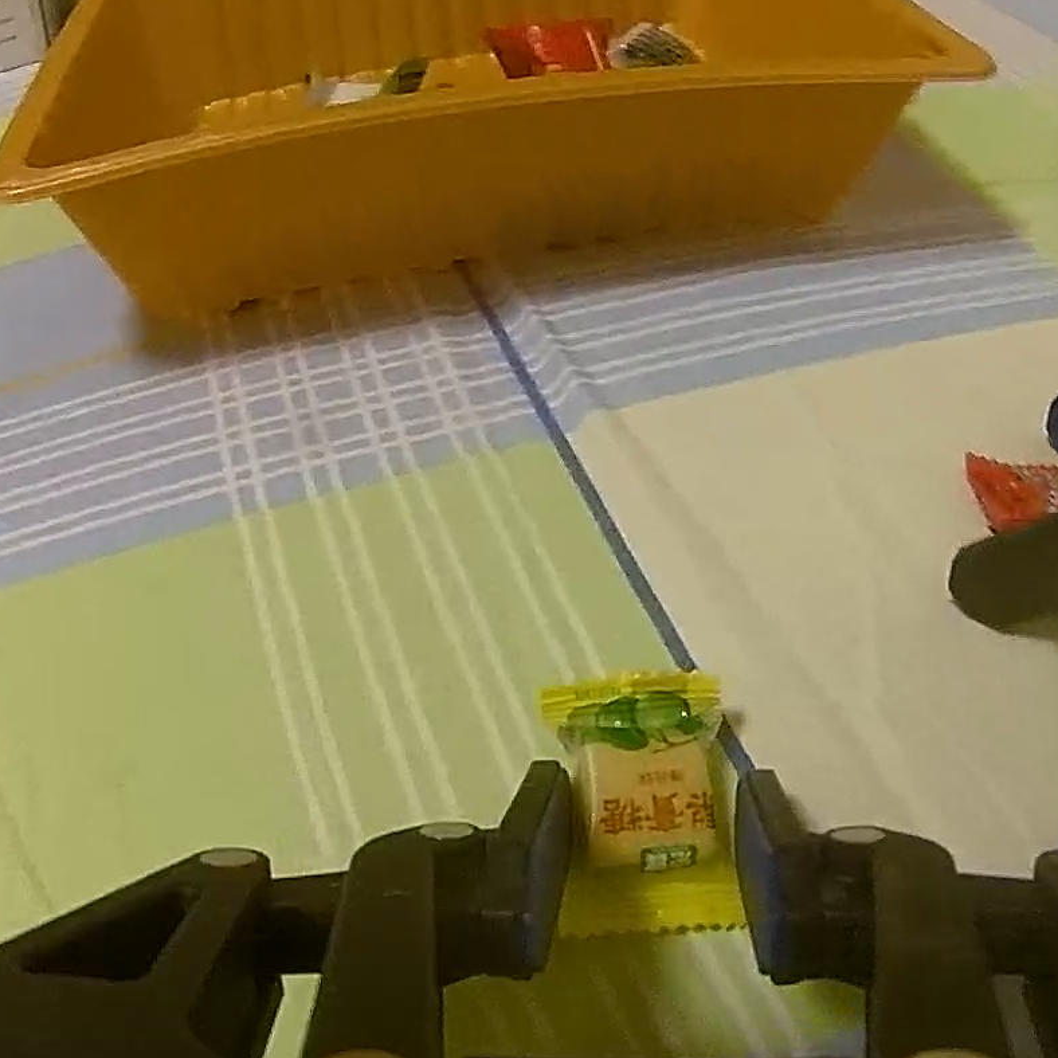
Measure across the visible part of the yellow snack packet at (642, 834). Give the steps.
Real size ≈ 4.4 cm
Edge pixels: (629, 672), (651, 931)
Size in pixels = sqrt((651 - 629)^2 + (931 - 672)^2) = 260 px
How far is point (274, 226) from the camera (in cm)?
23.5
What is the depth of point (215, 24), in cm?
33.4
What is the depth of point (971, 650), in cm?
19.9
